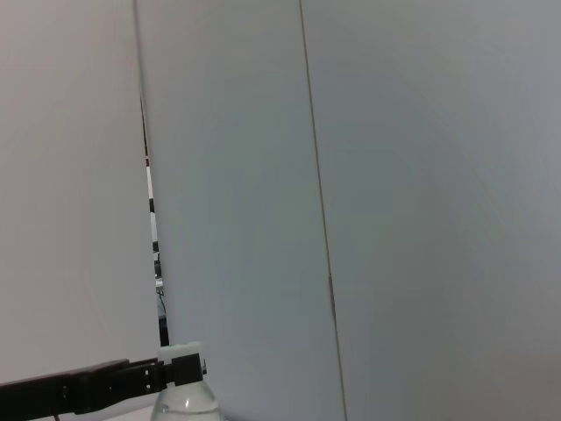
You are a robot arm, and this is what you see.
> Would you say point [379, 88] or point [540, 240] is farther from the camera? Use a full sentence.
Of point [379, 88] and point [540, 240], the one sitting further away is point [379, 88].
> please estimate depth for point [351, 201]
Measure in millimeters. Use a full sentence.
Seen from the camera, point [351, 201] lies at a depth of 557mm.
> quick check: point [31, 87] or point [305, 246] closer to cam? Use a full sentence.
Of point [31, 87] and point [305, 246], the shallower in depth is point [305, 246].
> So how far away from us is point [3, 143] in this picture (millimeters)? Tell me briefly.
The camera depth at point [3, 143] is 753mm.
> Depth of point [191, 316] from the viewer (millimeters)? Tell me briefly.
The camera sees point [191, 316] at a depth of 830mm.
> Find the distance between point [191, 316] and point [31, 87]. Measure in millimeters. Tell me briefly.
Measured in 3D, the distance from point [191, 316] to point [31, 87] is 412mm.
